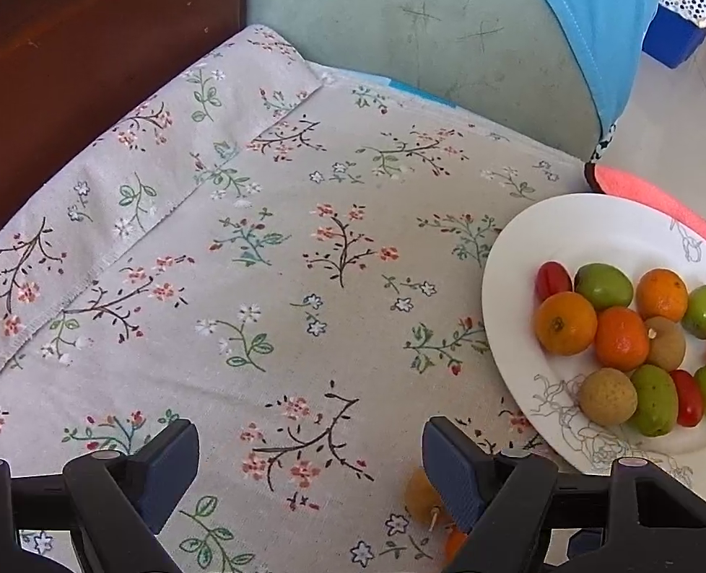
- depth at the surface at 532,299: 28.4 cm.
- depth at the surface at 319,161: 35.1 cm.
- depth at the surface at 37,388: 22.1 cm.
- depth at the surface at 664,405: 22.8 cm.
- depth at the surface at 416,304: 28.3 cm.
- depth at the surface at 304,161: 35.1 cm.
